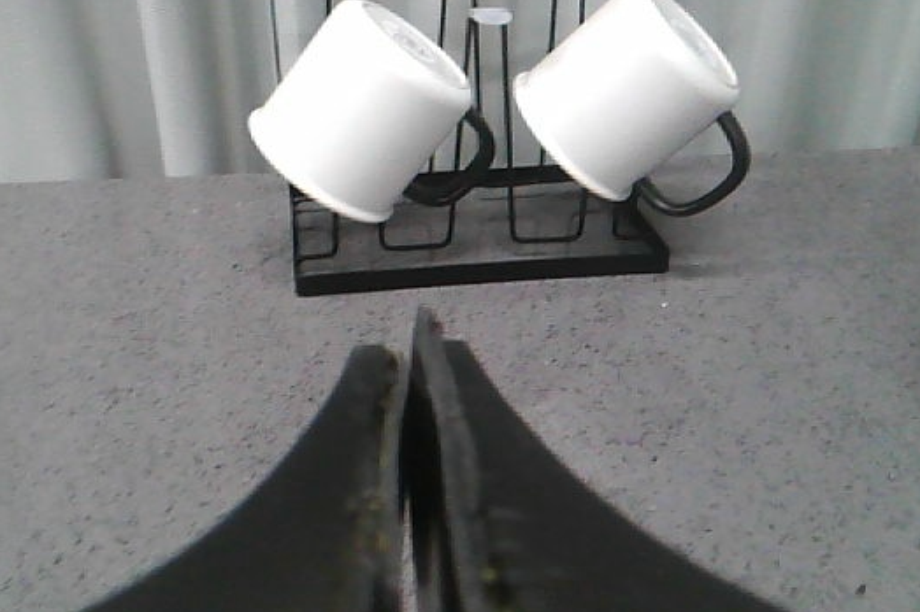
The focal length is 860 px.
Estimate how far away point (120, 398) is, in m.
0.425
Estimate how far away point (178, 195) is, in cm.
61.7
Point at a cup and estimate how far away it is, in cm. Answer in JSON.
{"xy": [374, 95], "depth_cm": 41.9}
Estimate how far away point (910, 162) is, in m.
0.663
